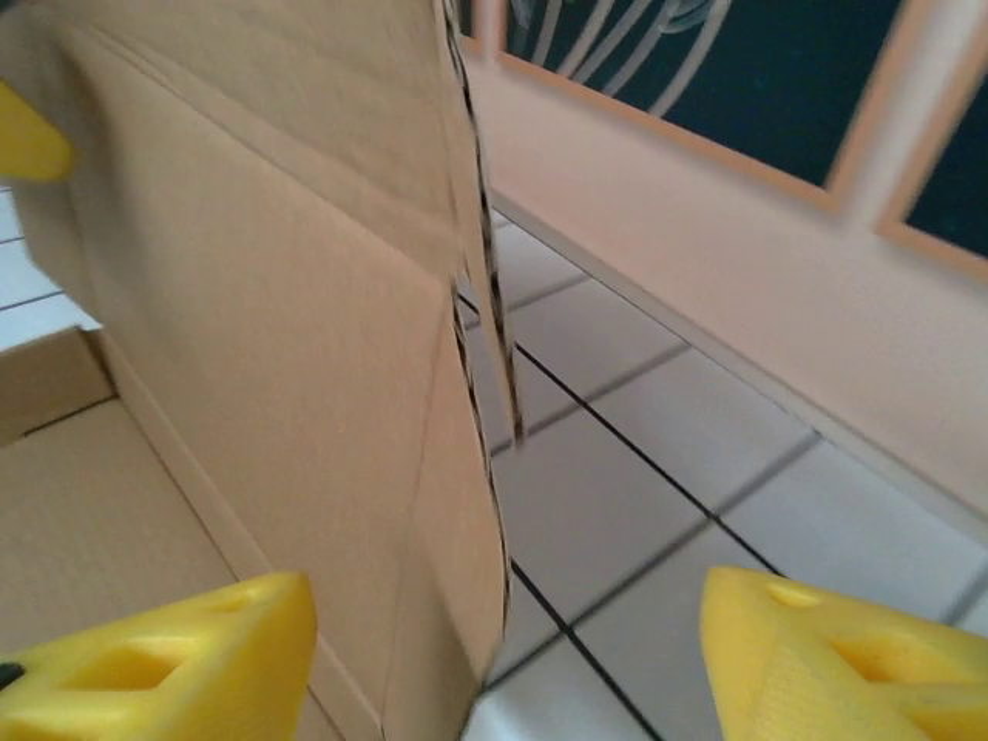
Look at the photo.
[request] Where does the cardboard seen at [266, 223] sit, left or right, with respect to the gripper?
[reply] left
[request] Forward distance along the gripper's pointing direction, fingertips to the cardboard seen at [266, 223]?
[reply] roughly 7.6 cm
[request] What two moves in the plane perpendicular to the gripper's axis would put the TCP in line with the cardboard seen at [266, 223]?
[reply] left: 5.6 cm, up: 4.1 cm
